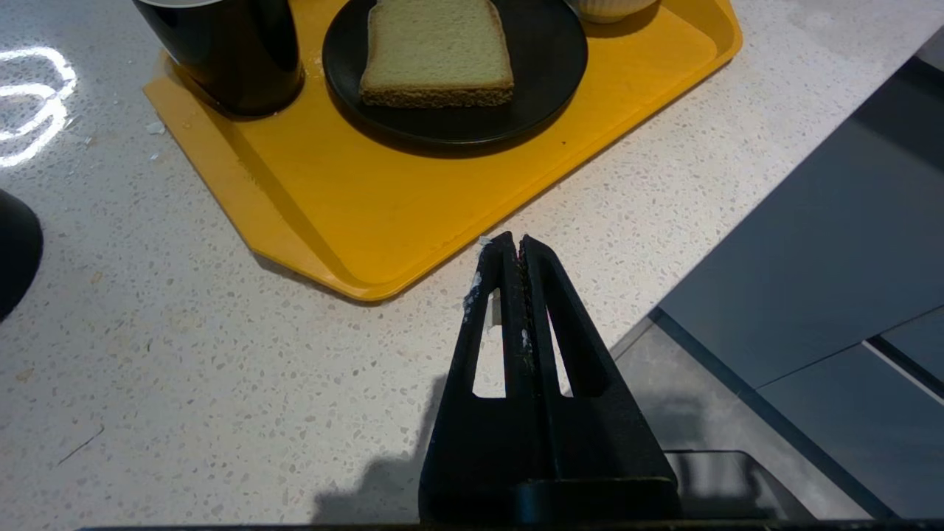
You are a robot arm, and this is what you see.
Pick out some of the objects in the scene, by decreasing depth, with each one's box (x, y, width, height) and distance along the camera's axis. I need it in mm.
gray cabinet: [758, 345, 186, 173], 798 mm
gray cabinet: [660, 68, 284, 321], 643 mm
black plate: [322, 0, 266, 145], 375 mm
bread slice: [360, 0, 153, 108], 353 mm
yellow tray: [145, 0, 597, 300], 312 mm
black cup: [133, 0, 171, 117], 302 mm
black round object: [0, 190, 43, 130], 287 mm

